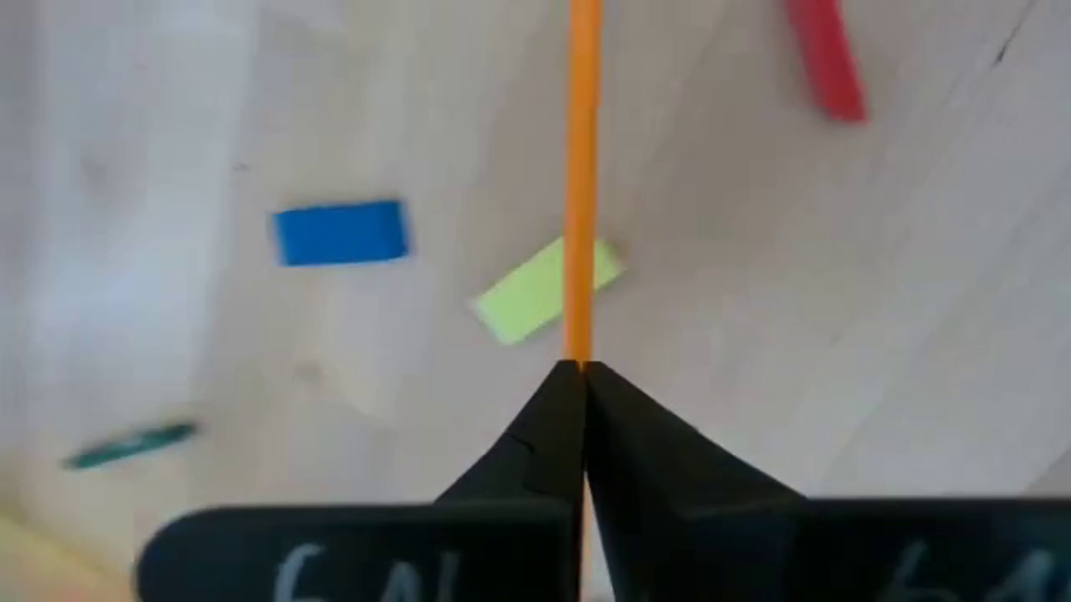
open gripper how much for the blue eraser at (332,233)?
a) 2 centimeters
b) 4 centimeters
a
What's the range from the camera to the blue eraser at (332,233)?
a) 20 centimeters
b) 8 centimeters
c) 5 centimeters
d) 13 centimeters
a
